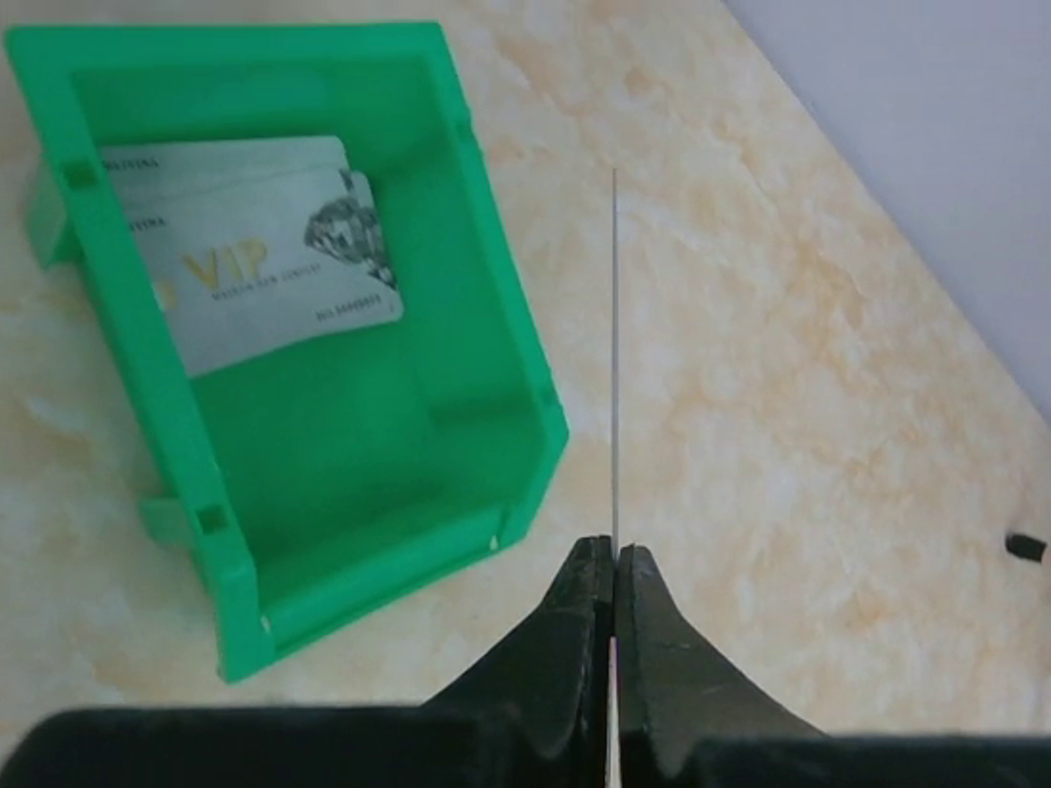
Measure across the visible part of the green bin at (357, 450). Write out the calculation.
True span ≈ 12.1 cm
Opposite edges: (113, 357), (502, 228)
Span in the image = √((502 − 113)² + (357 − 228)²) = 410 px
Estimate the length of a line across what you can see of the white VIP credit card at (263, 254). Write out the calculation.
True span ≈ 5.5 cm
Opposite edges: (243, 181), (288, 343)
Span in the image = √((288 − 243)² + (343 − 181)²) = 168 px
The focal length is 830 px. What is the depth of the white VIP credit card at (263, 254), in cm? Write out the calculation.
Distance = focal length × true span ÷ span in the image = 830 × 5.5 ÷ 168 = 27.2 cm
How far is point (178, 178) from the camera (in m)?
0.260
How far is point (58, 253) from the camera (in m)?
0.241
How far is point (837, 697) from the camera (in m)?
0.505
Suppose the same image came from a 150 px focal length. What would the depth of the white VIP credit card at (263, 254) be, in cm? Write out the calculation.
Distance = focal length × true span ÷ span in the image = 150 × 5.5 ÷ 168 = 4.9 cm
